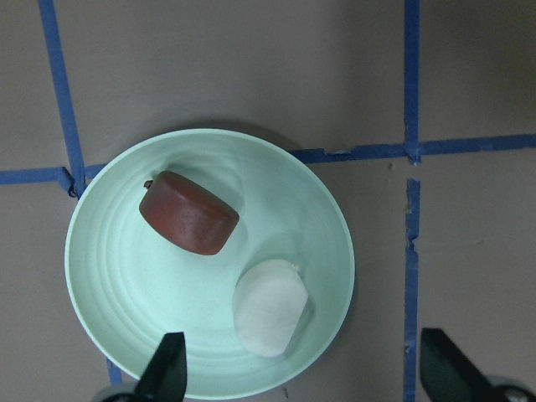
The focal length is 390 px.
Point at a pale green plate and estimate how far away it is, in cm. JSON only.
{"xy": [138, 288], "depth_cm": 29.0}
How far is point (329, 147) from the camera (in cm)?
27.3
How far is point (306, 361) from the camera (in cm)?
28.3
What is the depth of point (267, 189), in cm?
27.3
